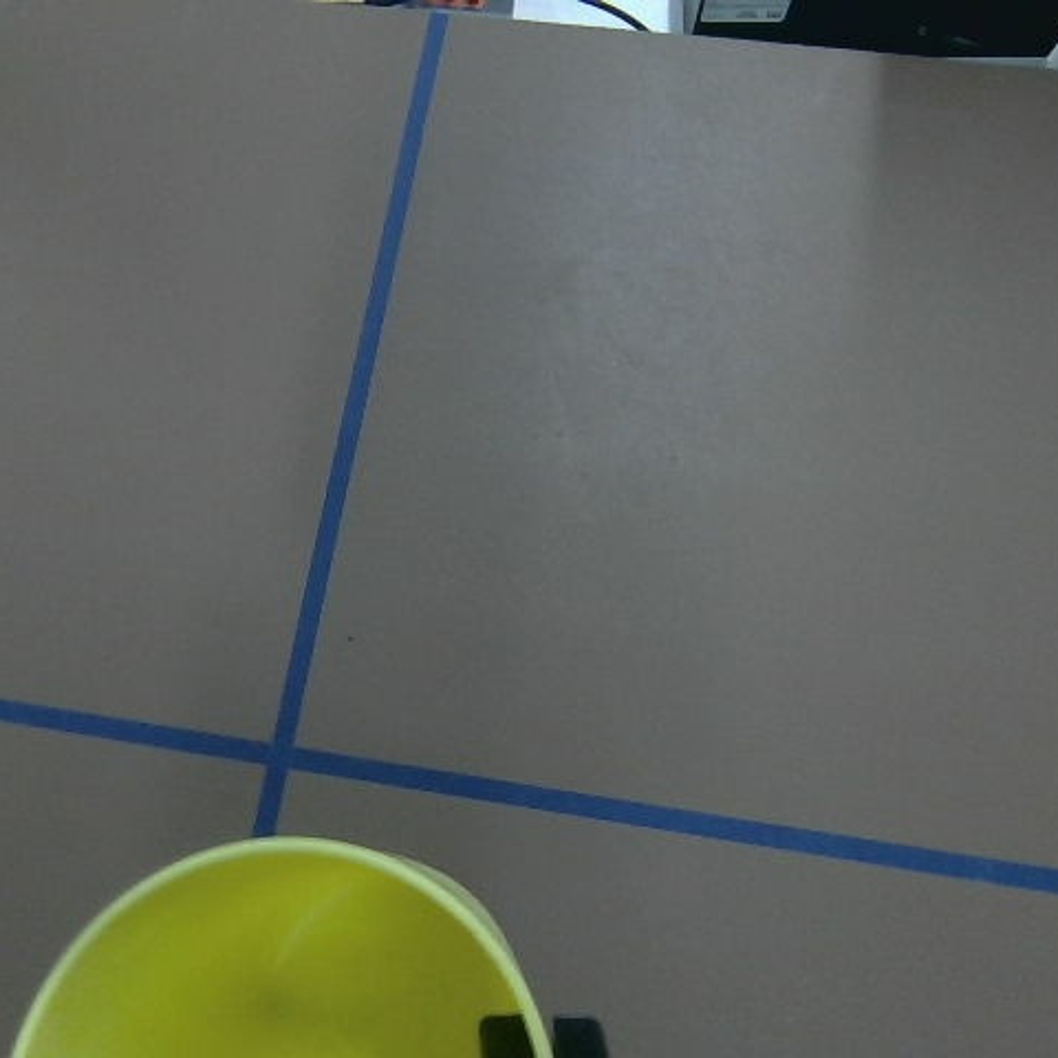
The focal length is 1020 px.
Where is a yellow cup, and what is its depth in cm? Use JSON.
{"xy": [270, 946], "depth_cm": 20.6}
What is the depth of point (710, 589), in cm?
46.6
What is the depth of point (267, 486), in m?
0.49
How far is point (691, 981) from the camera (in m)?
0.42
